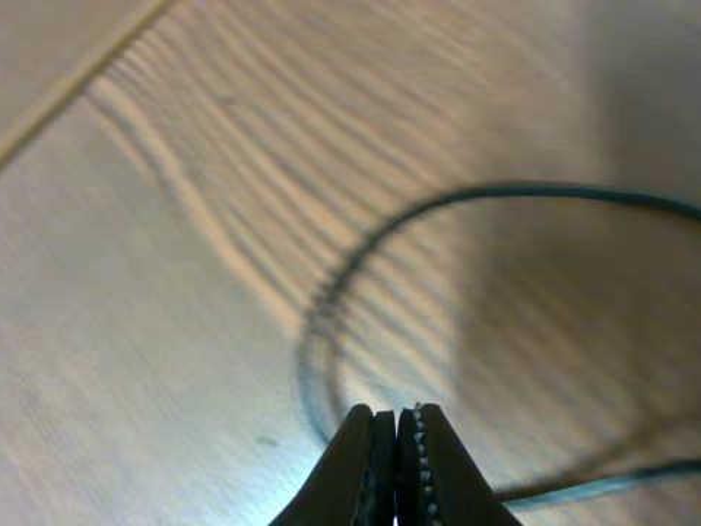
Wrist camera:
How much deeper does the spot at pixel (177, 31) sit in the image than the spot at pixel (402, 73)?
(A) 14 cm
(B) 3 cm
(C) 7 cm
Answer: (B) 3 cm
What is the distance between the camera and the spot at pixel (272, 402)?
(A) 13 cm
(B) 18 cm
(C) 6 cm
(D) 9 cm
Answer: (B) 18 cm
Depth estimate for the spot at pixel (564, 345), please.
(A) 16 cm
(B) 24 cm
Answer: (A) 16 cm
